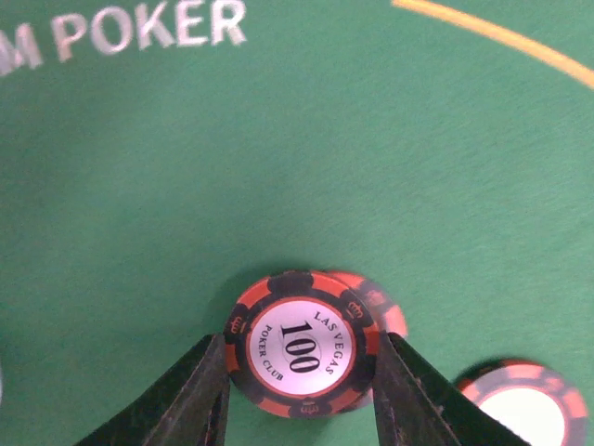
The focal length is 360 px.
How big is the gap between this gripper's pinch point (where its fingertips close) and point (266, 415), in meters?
0.022

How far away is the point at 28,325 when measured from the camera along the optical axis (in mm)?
97

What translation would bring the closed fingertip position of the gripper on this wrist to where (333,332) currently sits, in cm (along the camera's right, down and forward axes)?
(0.8, -0.8, -0.6)

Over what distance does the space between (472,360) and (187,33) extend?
11.6 cm

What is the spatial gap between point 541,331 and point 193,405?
94mm

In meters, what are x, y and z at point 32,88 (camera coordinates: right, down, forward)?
(-0.066, -0.034, 0.091)

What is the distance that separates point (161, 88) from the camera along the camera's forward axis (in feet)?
0.301

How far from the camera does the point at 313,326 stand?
8.9 cm

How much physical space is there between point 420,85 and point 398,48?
0.011 metres

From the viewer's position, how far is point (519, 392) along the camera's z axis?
0.099m

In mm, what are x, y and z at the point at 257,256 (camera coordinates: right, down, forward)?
(-10, 9, 97)

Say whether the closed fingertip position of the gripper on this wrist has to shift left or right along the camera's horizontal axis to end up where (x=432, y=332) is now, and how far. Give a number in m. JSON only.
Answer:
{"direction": "right", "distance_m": 0.037}

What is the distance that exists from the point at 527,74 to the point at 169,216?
0.100 meters

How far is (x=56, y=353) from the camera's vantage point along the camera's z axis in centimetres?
9.8

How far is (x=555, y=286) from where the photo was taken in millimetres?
100

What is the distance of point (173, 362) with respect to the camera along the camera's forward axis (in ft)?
0.326

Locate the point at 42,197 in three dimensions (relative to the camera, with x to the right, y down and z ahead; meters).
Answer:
(-0.066, -0.007, 0.094)

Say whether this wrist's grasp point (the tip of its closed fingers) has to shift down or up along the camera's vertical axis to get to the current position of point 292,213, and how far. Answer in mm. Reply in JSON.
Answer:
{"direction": "up", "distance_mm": 38}

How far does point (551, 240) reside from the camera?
0.098 m

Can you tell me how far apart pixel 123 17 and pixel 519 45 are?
10.0 cm

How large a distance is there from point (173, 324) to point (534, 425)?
0.339ft

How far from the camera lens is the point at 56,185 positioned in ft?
0.307
